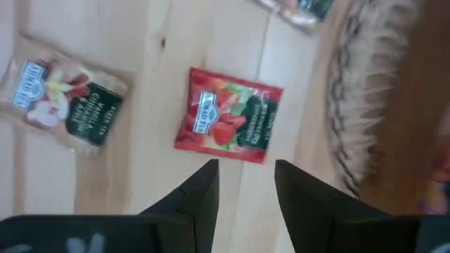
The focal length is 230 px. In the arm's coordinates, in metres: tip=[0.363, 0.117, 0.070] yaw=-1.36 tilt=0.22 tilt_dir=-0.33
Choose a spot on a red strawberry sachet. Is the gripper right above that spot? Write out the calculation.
Red strawberry sachet: pixel (226, 129)
Spot straight below the gripper: (227, 134)
Gap right in the picture ~ -0.001 m
Gap up in the picture ~ 0.004 m
Picture right, in the arm's axes = (cos(yaw), sin(yaw)) = (cos(-1.36), sin(-1.36)) = (0.209, -0.978)
Picture up, in the arm's axes = (-sin(yaw), cos(yaw)) = (0.978, 0.209)
Move = gap right * picture right + gap up * picture up = -0.001 * (0.209, -0.978) + 0.004 * (0.978, 0.209) = (0.004, 0.002) m
New position = tip + move = (0.363, 0.117) + (0.004, 0.002) = (0.367, 0.119) m
Distance to move = sqrt(0.004**2 + 0.002**2) = 0.004 m
Lined up (within 0.02 m)? 0.004 < 0.02, so yes
